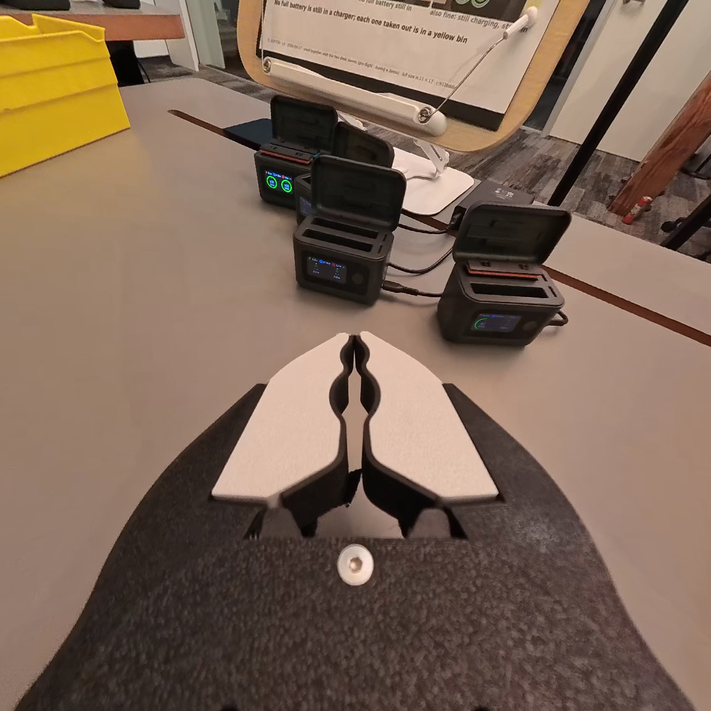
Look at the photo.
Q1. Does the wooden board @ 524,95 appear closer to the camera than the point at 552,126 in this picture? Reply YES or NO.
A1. YES

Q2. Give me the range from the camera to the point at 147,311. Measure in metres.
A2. 0.236 metres, roughly.

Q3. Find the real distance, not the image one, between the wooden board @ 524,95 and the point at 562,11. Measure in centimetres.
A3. About 4.9 centimetres.

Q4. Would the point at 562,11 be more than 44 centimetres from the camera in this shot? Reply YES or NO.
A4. NO

